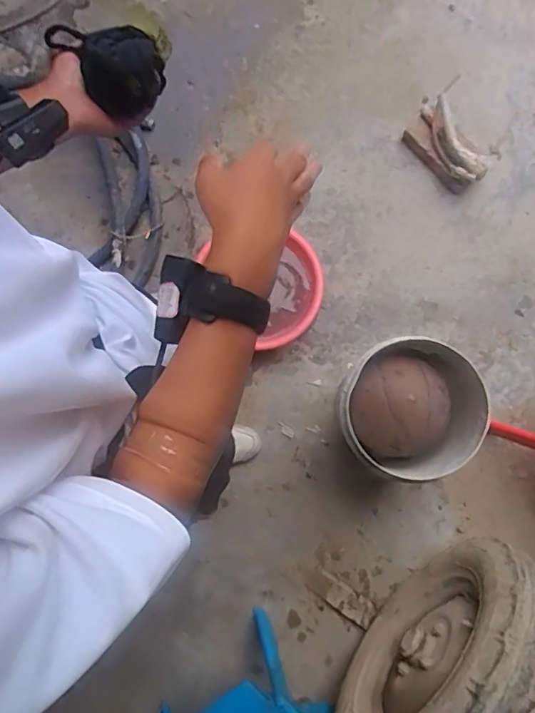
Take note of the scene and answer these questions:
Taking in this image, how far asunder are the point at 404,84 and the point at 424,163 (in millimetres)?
241

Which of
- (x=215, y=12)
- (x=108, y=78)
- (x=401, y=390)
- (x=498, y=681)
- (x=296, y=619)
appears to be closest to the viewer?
(x=108, y=78)

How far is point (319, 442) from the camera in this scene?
141.3 cm

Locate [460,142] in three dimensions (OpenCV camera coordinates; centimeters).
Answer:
(52.8, -58.4, 142.1)

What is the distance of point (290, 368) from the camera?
1.439 meters

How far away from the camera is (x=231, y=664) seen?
4.500ft

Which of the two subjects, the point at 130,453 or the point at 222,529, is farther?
the point at 222,529

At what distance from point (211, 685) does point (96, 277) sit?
1341 mm

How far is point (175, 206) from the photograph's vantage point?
1.498 meters

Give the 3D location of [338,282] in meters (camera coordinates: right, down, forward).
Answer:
(0.201, -0.209, 1.471)

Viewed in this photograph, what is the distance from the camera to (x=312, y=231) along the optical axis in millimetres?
1496

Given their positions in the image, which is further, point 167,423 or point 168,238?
point 168,238

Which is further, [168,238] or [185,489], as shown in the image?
[168,238]

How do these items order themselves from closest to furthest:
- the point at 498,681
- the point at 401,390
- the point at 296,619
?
the point at 498,681, the point at 401,390, the point at 296,619

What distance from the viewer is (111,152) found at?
148.5cm

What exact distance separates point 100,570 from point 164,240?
4.324ft

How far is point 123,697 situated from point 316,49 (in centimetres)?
201.7

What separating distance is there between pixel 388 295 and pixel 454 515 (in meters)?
0.619

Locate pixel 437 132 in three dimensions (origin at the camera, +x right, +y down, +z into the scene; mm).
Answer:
(473, -622, 1444)

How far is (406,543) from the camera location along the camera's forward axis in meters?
1.376

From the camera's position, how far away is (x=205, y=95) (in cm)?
154.3

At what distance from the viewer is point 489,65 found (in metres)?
1.556

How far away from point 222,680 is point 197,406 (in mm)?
1322
